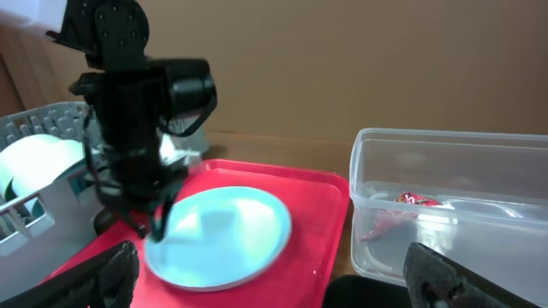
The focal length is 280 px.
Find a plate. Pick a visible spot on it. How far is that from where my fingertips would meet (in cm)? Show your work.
Where the fingertips would meet: pixel (270, 255), depth ≈ 9.5 cm
Plate: pixel (223, 243), depth ≈ 35.3 cm
Ahead = object depth - fingertip depth = 35.3 - 9.5 = 25.8 cm
Right of the fingertips ≈ -6.0 cm
Down from the fingertips ≈ 8.0 cm
Distance = sqrt(ahead^2 + right^2 + down^2) = sqrt(25.8^2 + (-6.0)^2 + 8.0^2) = 27.7 cm
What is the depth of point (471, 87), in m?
0.492
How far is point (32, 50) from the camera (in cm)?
81.2
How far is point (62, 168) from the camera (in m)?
0.356
